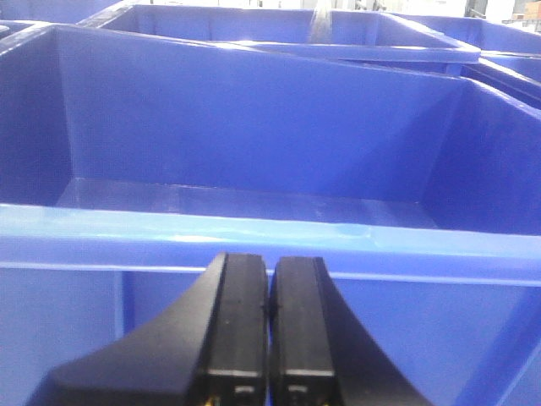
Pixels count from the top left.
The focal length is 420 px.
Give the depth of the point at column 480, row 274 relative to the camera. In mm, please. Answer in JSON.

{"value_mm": 172}

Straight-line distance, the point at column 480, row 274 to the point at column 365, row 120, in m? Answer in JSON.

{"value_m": 0.34}

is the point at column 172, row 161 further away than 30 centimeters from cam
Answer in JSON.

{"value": true}

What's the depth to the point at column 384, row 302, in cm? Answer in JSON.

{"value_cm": 18}

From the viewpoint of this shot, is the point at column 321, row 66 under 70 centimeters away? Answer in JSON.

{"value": true}

